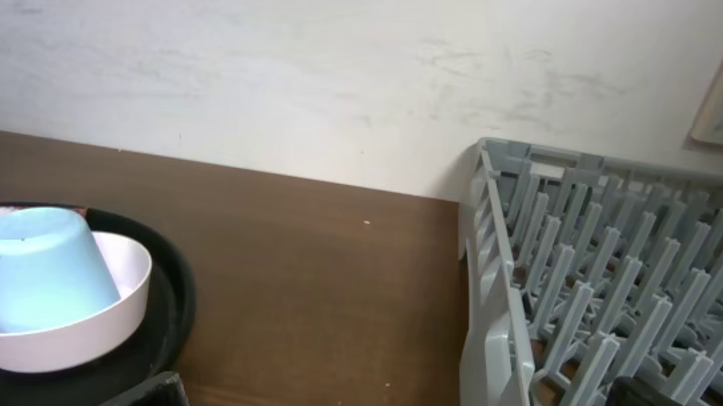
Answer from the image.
Is the blue cup to the right of the gripper?
=> no
Toward the white bowl at <55, 348>, how far does the blue cup at <49, 286> need to go in each camera direction: left/right, up/down, forward/back? Use inches.
=> right by 0.0 inches; down by 1.5 inches; forward by 0.1 inches
